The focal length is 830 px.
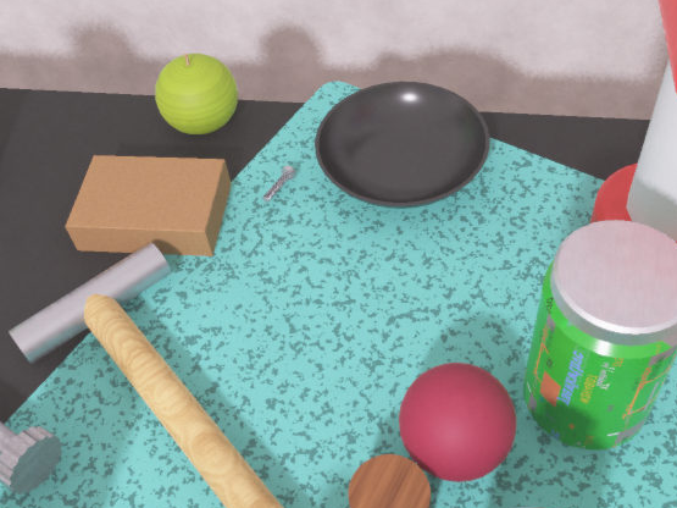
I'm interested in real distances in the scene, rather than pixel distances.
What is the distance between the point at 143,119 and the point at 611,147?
1.255 ft

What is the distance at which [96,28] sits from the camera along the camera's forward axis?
1.00m

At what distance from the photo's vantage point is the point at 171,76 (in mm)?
644

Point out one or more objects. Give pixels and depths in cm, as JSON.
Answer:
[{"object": "jar", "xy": [608, 332], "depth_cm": 39.5}, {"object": "bolt", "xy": [281, 181], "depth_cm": 63.4}, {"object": "bowl", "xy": [401, 144], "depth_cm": 65.3}, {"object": "cylinder", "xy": [389, 501], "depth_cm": 44.0}]

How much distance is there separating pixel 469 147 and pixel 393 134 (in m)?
0.06

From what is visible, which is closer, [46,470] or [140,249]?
[46,470]

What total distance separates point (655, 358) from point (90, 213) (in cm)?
39.5

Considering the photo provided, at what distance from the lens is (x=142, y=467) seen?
50.9cm

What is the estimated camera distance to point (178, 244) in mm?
597

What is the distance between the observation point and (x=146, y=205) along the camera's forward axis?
600mm

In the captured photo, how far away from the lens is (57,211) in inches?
25.35

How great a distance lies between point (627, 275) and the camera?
0.41 m

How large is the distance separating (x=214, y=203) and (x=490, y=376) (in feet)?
0.80

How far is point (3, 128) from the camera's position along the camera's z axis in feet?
2.32

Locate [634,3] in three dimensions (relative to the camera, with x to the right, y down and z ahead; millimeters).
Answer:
(310, -262, 861)

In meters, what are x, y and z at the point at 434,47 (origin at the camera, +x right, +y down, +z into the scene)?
(0.110, -0.236, 0.946)
